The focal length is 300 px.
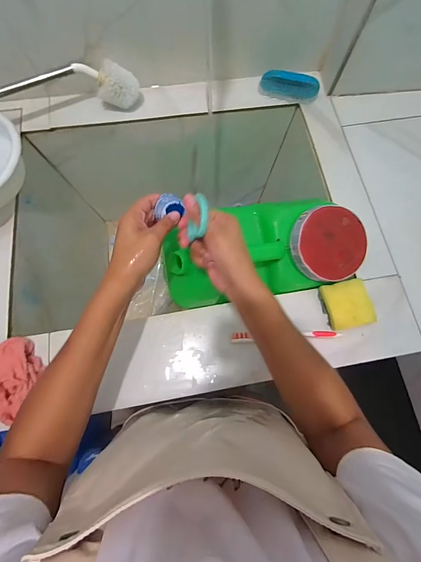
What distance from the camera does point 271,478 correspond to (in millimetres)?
241

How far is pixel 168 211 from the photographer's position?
0.361m

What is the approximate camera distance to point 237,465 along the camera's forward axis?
0.234 m

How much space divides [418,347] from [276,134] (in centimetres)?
54.2

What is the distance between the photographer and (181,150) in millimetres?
689

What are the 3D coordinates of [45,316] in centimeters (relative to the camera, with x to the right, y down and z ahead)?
(-32.1, 6.4, 60.0)

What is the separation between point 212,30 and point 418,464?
2.903 feet

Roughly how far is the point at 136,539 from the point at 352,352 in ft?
1.320

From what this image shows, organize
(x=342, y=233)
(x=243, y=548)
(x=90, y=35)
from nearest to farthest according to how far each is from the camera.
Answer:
(x=243, y=548)
(x=342, y=233)
(x=90, y=35)

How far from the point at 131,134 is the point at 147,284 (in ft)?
1.361

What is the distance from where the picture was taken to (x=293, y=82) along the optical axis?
0.586 meters

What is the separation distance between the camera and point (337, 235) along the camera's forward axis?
0.453 metres

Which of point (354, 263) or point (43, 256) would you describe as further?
point (43, 256)

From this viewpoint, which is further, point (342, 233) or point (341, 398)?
point (342, 233)

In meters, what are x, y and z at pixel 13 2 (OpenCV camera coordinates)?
(-0.313, -0.446, 0.435)

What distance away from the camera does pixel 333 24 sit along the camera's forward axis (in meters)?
0.501

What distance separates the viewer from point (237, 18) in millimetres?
501

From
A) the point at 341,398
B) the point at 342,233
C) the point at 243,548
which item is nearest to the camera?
the point at 243,548

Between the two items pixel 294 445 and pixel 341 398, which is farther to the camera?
pixel 341 398

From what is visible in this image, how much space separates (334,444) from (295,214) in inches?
12.61

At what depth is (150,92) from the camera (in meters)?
0.594

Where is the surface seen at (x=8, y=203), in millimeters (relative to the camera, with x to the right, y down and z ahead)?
(-362, -144, 529)

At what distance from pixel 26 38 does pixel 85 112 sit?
0.147m
